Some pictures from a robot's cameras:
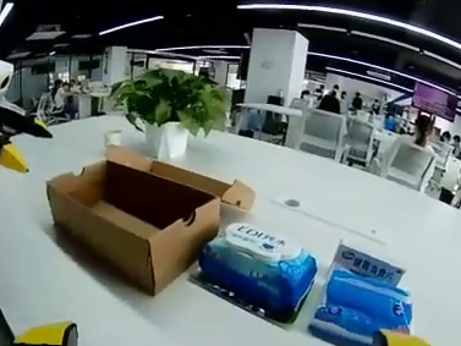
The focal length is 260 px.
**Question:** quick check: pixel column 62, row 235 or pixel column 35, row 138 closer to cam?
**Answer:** Pixel column 62, row 235.

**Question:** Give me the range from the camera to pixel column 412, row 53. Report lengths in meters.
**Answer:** About 4.31 m.

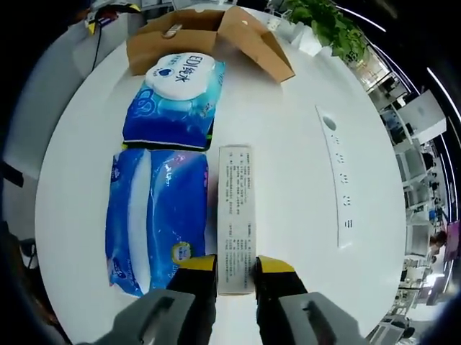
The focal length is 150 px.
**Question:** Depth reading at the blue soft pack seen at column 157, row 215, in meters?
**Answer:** About 0.09 m.

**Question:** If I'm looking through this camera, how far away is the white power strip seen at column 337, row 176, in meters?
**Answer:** About 0.23 m.

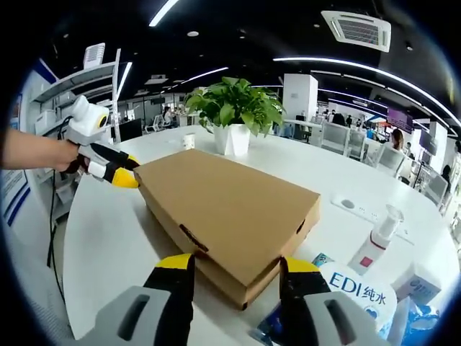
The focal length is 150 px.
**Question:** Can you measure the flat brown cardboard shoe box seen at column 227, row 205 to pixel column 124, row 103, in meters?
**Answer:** About 7.21 m.

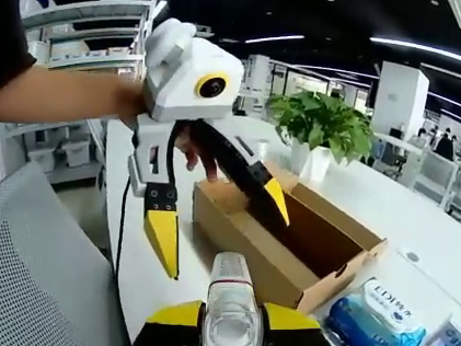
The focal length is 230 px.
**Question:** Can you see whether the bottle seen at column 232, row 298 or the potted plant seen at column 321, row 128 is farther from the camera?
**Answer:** The potted plant.

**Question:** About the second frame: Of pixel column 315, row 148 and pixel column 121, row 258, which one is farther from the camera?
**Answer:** Pixel column 315, row 148.

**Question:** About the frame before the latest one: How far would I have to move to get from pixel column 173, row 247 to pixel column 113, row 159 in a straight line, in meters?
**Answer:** About 0.21 m.

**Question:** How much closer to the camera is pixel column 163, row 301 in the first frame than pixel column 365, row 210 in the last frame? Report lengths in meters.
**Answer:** 0.32 m.

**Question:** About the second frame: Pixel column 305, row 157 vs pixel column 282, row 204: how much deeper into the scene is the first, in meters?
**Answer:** About 0.03 m.

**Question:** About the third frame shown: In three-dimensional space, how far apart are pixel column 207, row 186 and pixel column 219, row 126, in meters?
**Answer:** About 0.40 m.

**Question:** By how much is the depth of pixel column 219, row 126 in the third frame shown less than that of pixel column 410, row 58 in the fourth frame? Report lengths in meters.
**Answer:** 3.18 m.

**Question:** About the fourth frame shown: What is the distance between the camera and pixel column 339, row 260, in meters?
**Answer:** About 0.33 m.

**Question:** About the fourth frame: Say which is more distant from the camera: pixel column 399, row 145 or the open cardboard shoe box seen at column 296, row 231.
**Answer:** Pixel column 399, row 145.

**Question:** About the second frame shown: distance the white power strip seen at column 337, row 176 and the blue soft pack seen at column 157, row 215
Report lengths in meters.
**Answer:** About 0.28 m.

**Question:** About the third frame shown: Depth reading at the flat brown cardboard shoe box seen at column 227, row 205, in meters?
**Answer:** About 0.15 m.

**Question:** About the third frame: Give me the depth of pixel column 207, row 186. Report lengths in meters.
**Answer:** About 0.18 m.

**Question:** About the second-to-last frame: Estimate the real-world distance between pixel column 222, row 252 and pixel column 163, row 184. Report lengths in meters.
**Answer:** About 0.13 m.

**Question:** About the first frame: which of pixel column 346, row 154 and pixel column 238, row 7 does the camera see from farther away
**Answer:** Pixel column 238, row 7.

